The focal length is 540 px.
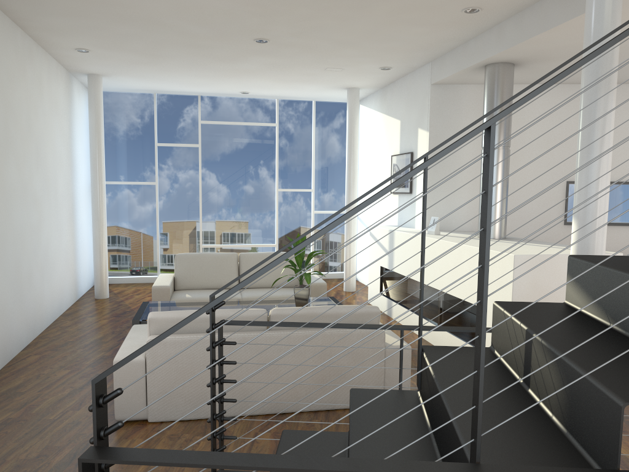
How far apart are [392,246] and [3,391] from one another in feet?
11.0

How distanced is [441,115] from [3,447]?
14.0ft

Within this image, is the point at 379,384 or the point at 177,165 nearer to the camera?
the point at 379,384

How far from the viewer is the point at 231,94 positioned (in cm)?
689

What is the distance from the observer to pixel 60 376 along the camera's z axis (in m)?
3.51

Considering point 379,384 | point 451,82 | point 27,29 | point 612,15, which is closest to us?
point 612,15

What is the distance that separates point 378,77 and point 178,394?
4.11m

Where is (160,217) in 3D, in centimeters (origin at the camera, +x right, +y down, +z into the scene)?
(-200, -42, 705)

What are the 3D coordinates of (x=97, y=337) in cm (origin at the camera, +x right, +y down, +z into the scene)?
(-177, 71, 445)

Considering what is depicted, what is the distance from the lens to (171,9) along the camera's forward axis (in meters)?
3.65

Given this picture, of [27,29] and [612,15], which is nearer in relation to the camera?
[612,15]

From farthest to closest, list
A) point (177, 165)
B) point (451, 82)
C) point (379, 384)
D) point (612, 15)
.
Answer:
point (177, 165), point (451, 82), point (379, 384), point (612, 15)

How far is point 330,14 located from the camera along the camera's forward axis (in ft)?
12.2

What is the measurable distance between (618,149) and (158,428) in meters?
4.60

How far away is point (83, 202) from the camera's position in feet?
20.6

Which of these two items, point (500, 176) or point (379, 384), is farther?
point (500, 176)

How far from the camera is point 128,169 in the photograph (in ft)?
22.6

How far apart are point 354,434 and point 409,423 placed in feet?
0.64

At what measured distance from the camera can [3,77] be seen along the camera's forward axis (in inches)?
148

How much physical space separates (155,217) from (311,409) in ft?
15.5

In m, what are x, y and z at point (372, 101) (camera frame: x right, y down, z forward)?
(0.71, -1.84, 6.70)

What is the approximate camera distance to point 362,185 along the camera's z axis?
23.5 feet

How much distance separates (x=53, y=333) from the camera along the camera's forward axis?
455 cm
